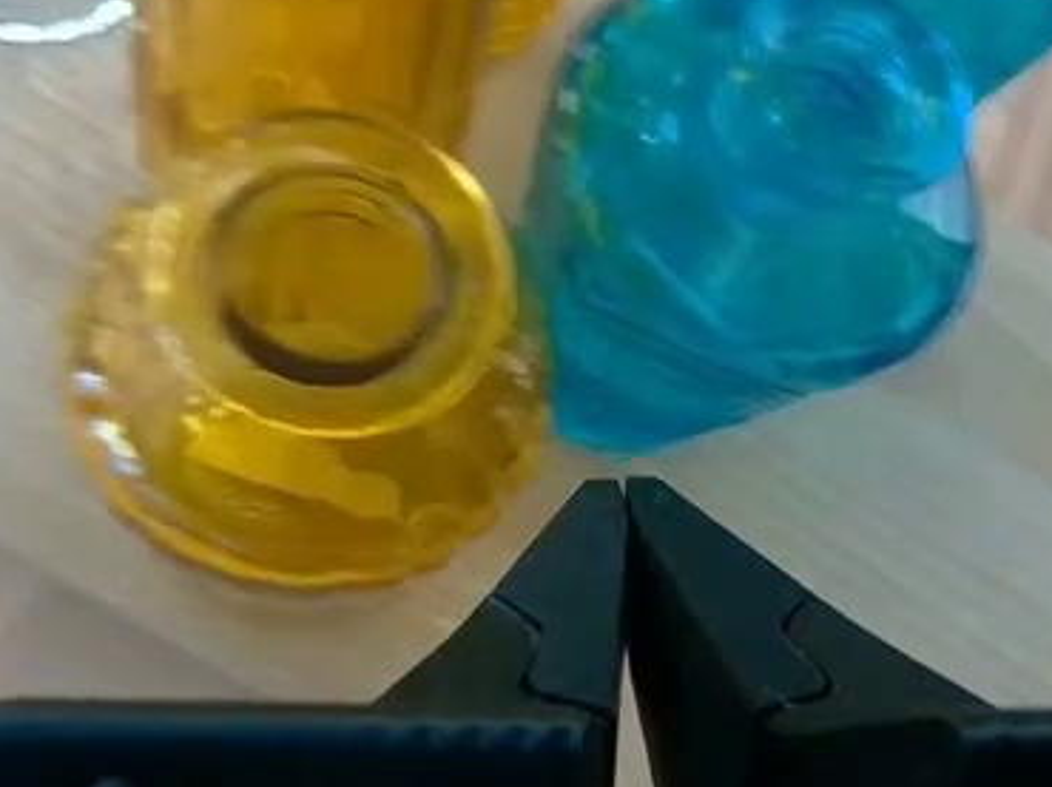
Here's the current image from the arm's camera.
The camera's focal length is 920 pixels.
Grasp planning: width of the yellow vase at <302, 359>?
Around 5.2 centimeters across.
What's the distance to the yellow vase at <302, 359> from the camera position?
9.3 centimeters.
